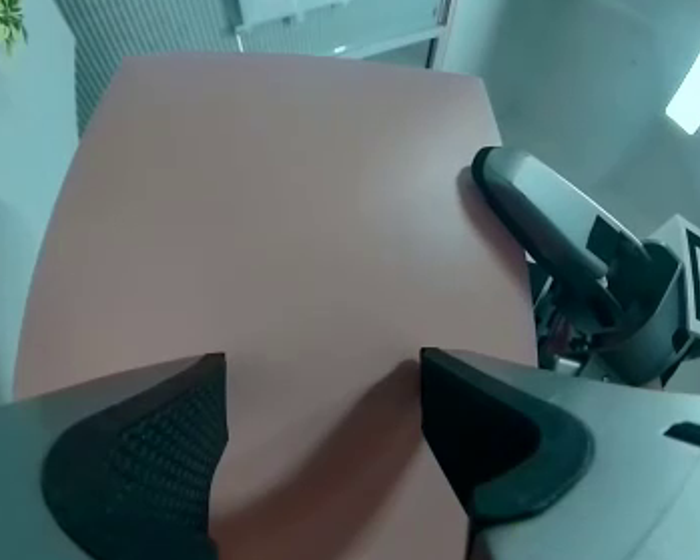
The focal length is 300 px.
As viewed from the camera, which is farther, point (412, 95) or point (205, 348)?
point (412, 95)

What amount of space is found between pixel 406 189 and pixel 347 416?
94mm

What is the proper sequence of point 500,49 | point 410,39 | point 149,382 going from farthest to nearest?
1. point 500,49
2. point 410,39
3. point 149,382

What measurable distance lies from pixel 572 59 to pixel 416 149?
2.399 m

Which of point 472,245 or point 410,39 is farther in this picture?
point 410,39

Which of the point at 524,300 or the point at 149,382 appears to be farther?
the point at 524,300

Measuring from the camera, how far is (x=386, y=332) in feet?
0.358

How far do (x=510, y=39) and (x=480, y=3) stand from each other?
558 millimetres

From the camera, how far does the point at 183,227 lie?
10.2 centimetres

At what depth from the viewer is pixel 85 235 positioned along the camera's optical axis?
0.097 meters

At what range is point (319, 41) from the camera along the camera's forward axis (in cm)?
102.4

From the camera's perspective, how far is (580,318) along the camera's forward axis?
0.454 feet

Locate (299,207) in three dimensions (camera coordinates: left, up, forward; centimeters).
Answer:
(2.1, 3.0, 12.2)

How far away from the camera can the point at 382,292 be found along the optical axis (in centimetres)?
11.0

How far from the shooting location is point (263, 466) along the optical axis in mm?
98

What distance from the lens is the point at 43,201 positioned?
0.794 ft

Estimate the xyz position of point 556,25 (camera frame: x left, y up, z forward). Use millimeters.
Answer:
(-1431, 1573, 1343)

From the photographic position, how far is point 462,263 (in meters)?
0.127

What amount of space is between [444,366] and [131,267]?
113mm

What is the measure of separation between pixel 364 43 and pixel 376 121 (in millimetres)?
1437

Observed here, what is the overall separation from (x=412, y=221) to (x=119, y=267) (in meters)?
0.122

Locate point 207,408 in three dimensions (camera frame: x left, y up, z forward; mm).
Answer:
(39, -38, 81)

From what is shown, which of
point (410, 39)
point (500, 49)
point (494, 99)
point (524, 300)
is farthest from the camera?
point (494, 99)
